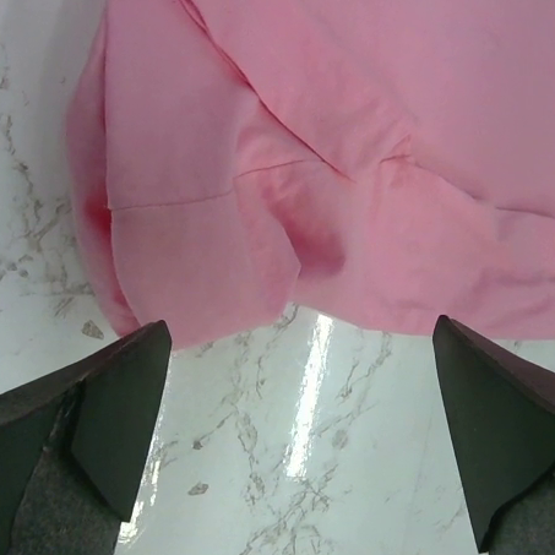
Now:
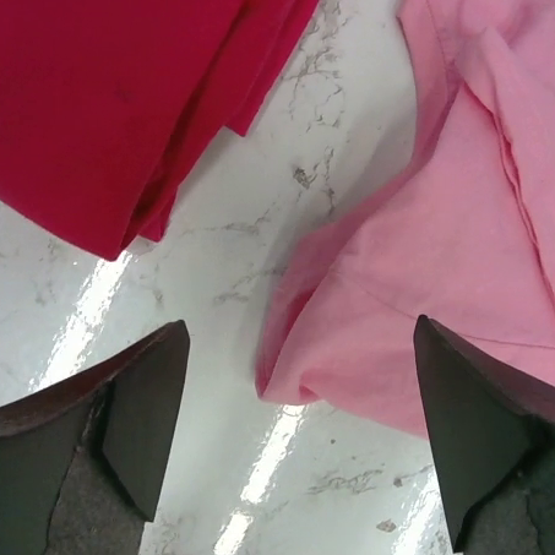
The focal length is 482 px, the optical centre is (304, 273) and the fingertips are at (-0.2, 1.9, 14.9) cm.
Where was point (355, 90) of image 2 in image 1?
[19, 40]
